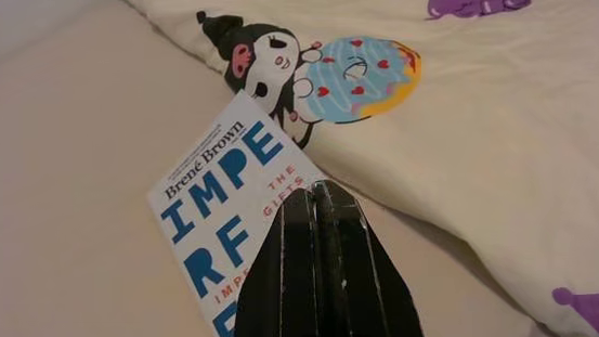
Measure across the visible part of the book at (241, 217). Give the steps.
Real size ≈ 13.9 cm
Opposite edges: (187, 277), (302, 151)
Size in pixels = √((302 - 187)² + (277 - 151)²) = 171 px
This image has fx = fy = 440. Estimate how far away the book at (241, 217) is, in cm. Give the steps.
Distance = focal length × real size / size in pixels = 440 × 13.9 / 171 = 35.8 cm
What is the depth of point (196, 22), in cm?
56.7
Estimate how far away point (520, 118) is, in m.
0.362
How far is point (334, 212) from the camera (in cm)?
8.3
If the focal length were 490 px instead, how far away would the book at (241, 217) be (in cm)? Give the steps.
Distance = focal length × real size / size in pixels = 490 × 13.9 / 171 = 39.8 cm
